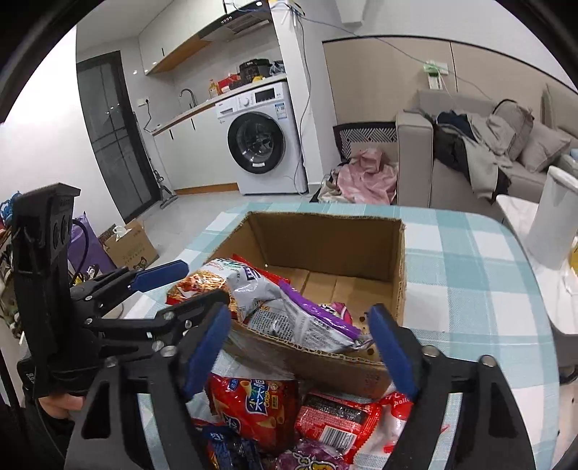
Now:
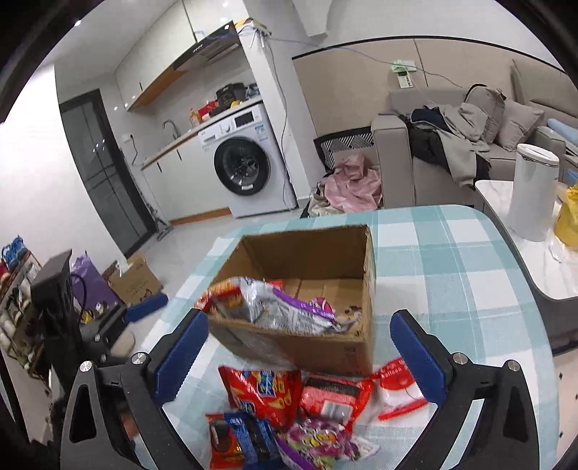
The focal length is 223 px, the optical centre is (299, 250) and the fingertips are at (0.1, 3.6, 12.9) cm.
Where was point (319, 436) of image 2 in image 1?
[314, 467]
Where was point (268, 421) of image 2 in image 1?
[254, 442]
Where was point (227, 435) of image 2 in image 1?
[205, 449]
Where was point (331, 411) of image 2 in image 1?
[331, 438]
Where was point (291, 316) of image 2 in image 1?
[300, 322]
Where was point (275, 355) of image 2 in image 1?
[272, 363]
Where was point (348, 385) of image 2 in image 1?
[354, 408]
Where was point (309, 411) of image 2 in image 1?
[304, 435]
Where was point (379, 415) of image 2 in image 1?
[385, 446]
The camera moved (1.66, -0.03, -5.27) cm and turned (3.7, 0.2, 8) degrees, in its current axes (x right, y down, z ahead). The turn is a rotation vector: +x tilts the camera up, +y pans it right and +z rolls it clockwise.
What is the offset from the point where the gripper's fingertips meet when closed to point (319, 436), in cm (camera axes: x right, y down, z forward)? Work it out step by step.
Same point in image 1: (314, 467)
Lens distortion: too large to triangulate
Estimated depth ≈ 14.8 cm
Right of the camera ≈ 1.8 cm
Down from the camera ≈ 16.9 cm
Offset = (right, down, depth) − fingertips = (1.8, 16.9, 14.8) − (0.1, 3.6, 12.9) = (1.7, 13.3, 1.9) cm
If I closed now, would that point be between the fingertips? no
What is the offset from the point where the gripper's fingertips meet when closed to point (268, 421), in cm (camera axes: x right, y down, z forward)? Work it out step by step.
Same point in image 1: (254, 442)
Lens distortion: too large to triangulate
Estimated depth ≈ 17.0 cm
Right of the camera ≈ -3.1 cm
Down from the camera ≈ 16.9 cm
Offset = (right, down, depth) − fingertips = (-3.1, 16.9, 17.0) − (0.1, 3.6, 12.9) = (-3.2, 13.3, 4.1) cm
If I closed now, would that point be between the fingertips? no
